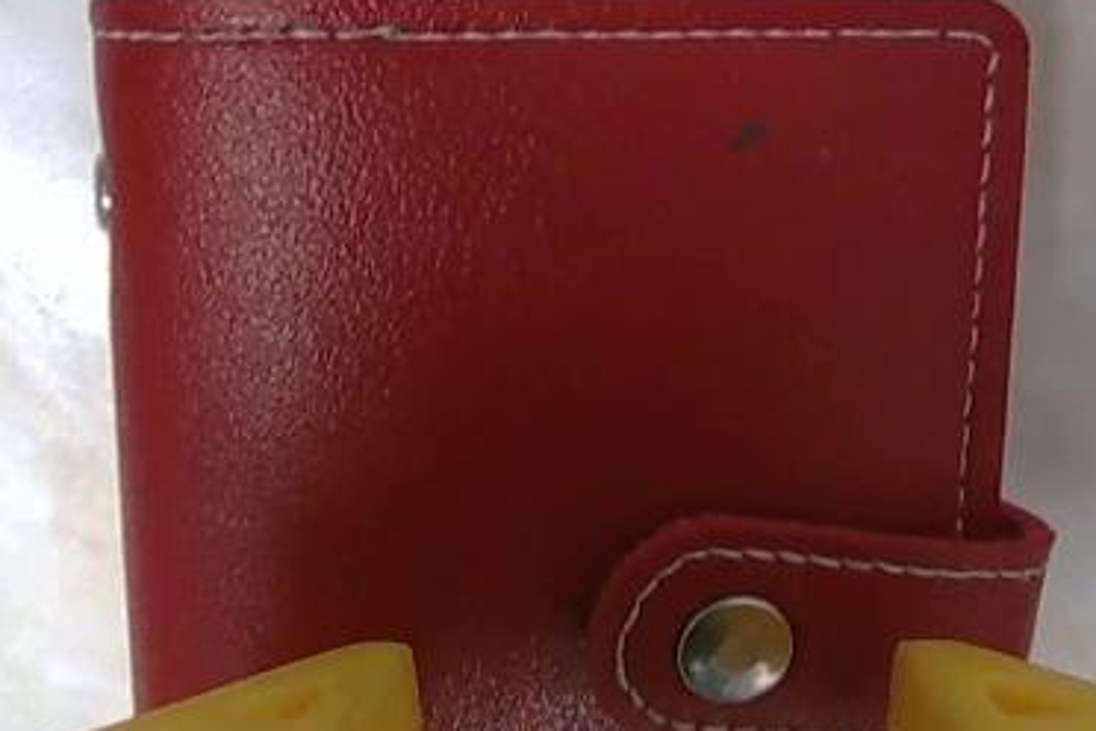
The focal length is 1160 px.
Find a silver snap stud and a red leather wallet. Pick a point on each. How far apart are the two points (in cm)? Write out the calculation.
Silver snap stud: pixel (738, 644), depth ≈ 9.7 cm
Red leather wallet: pixel (552, 322), depth ≈ 9.5 cm
Offset in the image plane ≈ 3.1 cm
Depth offset = 9.7 - 9.5 = 0.2 cm
Total distance = sqrt(offset in the image plane^2 + depth offset^2) = sqrt(3.1^2 + 0.2^2) = 3.1 cm
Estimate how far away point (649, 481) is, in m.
0.10
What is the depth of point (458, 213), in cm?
9.3
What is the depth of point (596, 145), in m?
0.09
